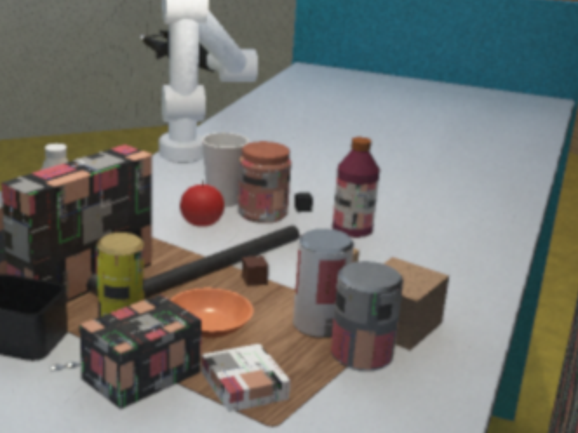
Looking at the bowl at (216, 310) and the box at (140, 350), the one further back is the bowl.
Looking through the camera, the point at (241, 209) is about 144 centimeters away.
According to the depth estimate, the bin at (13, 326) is 101 centimeters from the camera.
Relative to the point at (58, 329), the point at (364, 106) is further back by 100 centimeters.
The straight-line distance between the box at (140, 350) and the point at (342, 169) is 54 centimeters.
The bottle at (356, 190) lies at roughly 137 centimeters from the camera.
